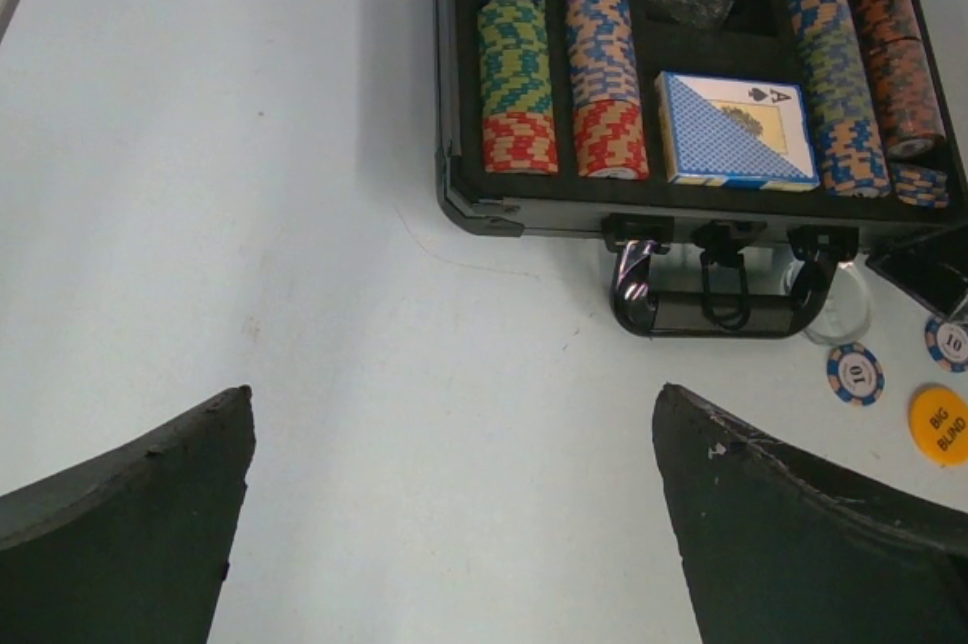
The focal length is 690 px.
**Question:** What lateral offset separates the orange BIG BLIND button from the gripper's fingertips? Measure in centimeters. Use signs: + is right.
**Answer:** 31.2

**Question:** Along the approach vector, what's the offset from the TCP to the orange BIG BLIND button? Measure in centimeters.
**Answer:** 15.0

